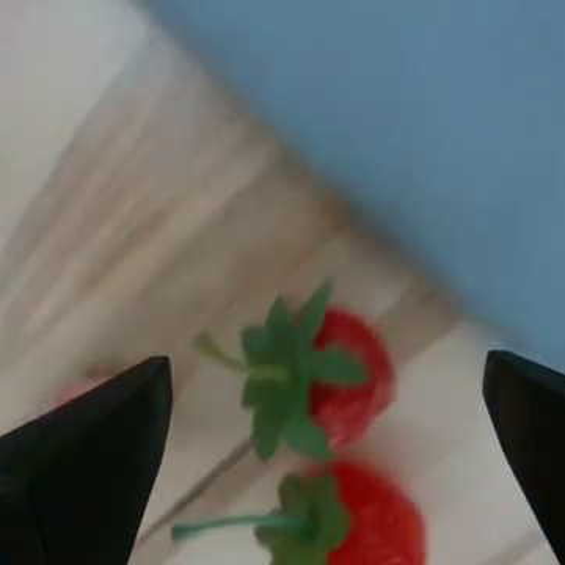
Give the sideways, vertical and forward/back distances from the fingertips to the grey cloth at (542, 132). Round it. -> 5 cm to the right, 5 cm up, 2 cm forward
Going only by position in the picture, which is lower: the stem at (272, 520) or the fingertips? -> the stem at (272, 520)
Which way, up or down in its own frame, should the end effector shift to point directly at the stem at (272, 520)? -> down
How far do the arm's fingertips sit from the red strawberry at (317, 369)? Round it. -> 2 cm
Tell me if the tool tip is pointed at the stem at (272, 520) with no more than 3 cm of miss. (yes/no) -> no
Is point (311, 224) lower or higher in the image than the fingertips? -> higher
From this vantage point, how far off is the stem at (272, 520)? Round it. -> 15 cm
